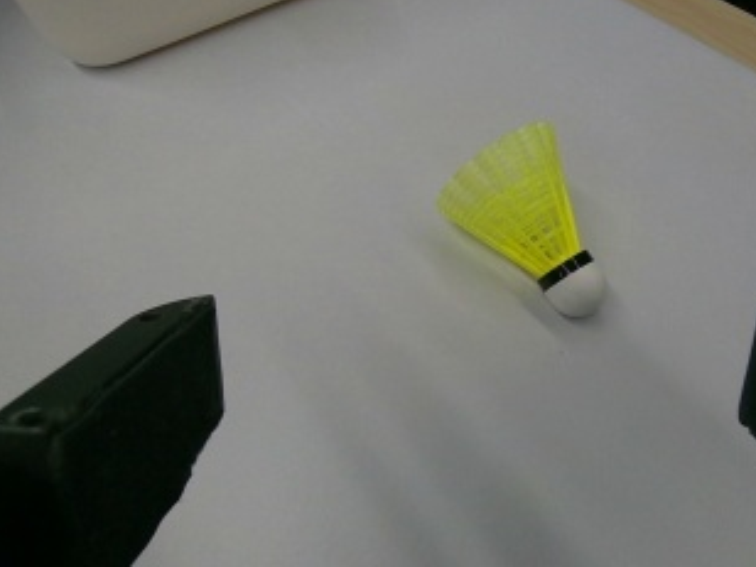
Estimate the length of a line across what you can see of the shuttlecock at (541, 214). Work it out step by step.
Physical span ≈ 7.3 cm
Opposite edges: (480, 153), (600, 273)
Span in pixels = sqrt((600 - 480)^2 + (273 - 153)^2) = 170 px
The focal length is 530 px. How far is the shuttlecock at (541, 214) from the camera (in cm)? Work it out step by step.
Distance = focal length * physical span / span in pixels = 530 * 7.3 / 170 = 22.8 cm
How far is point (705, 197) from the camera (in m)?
0.279
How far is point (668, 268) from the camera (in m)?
0.252
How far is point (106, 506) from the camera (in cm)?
6.4
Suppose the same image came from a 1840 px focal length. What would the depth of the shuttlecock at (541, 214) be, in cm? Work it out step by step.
Distance = focal length * physical span / span in pixels = 1840 * 7.3 / 170 = 79.0 cm
